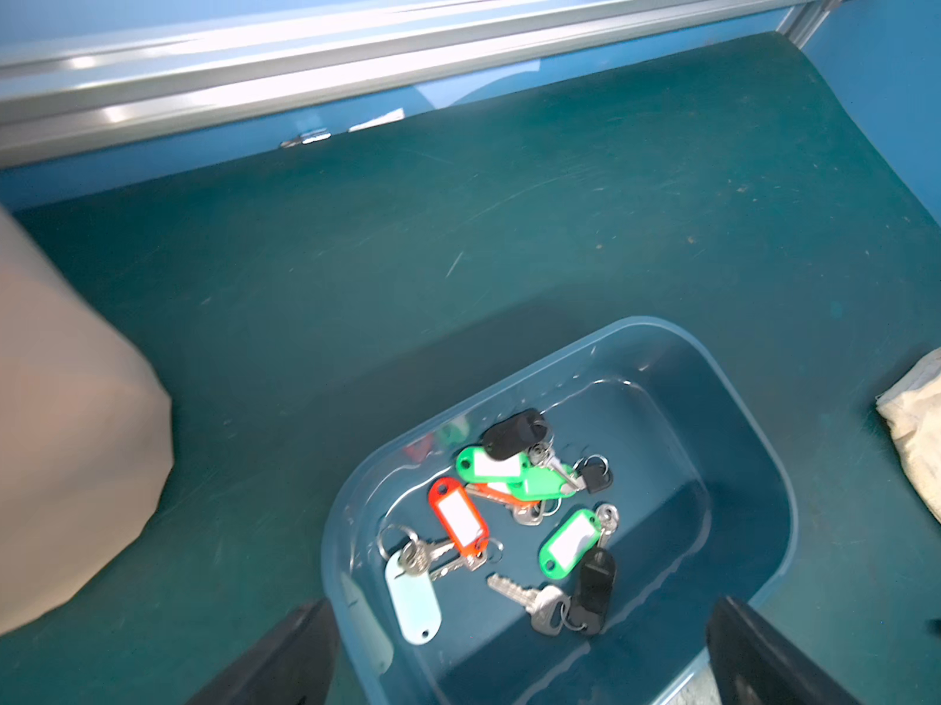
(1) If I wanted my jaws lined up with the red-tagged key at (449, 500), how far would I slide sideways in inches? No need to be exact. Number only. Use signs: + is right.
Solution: -2
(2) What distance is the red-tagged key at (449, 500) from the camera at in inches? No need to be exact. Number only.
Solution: 9
